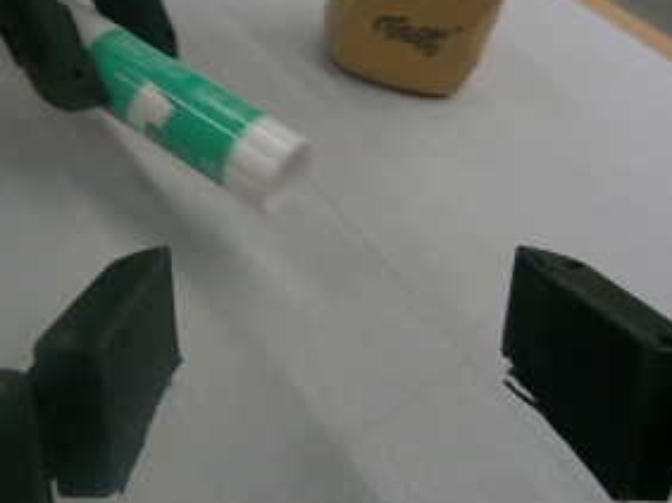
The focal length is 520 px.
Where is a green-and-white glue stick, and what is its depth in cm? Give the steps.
Position in the image: (244, 151)
Edges: (90, 59), (293, 180)
Span in the image = √((293 - 90)² + (180 - 59)²) = 236 px
Real span ≈ 6.9 cm
Depth = focal length · real span / span in the image = 520 · 6.9 / 236 = 15.2 cm
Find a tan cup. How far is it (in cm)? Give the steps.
Position in the image: (408, 15)
Edges: (327, 30), (489, 30)
Span in the image = 489 - 327 = 162 px
Real span ≈ 7.7 cm
Depth = focal length · real span / span in the image = 520 · 7.7 / 162 = 24.7 cm
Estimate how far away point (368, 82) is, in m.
0.27
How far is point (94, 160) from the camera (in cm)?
20.1
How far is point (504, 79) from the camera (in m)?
0.29
